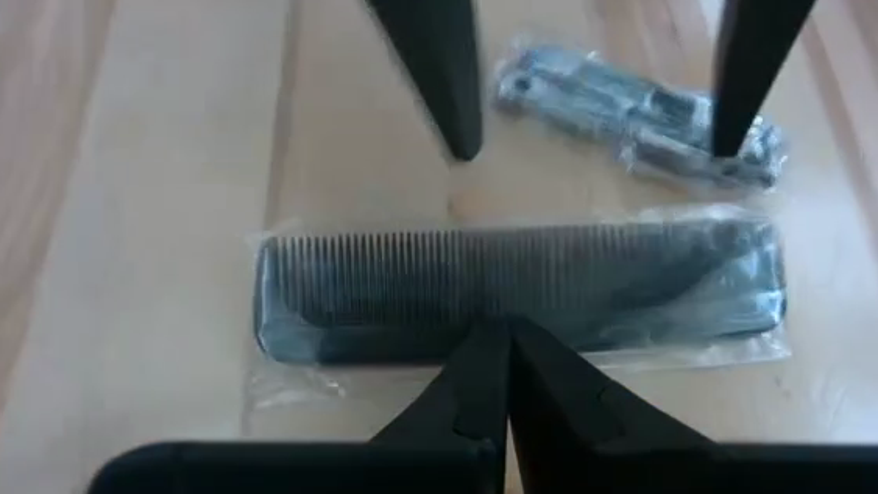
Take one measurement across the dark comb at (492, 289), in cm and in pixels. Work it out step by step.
True span ≈ 13.4 cm
Edge pixels: (253, 305), (783, 270)
Span in pixels = √((783 − 253)² + (305 − 270)²) = 531 px
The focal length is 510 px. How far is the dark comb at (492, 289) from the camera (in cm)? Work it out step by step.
Distance from the camera = focal length × true span ÷ span in pixels = 510 × 13.4 ÷ 531 = 12.9 cm
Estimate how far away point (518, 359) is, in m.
0.086
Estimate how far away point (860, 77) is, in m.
0.168
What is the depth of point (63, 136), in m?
0.117
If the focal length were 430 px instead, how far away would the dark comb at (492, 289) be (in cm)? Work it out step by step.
Distance from the camera = focal length × true span ÷ span in pixels = 430 × 13.4 ÷ 531 = 10.9 cm
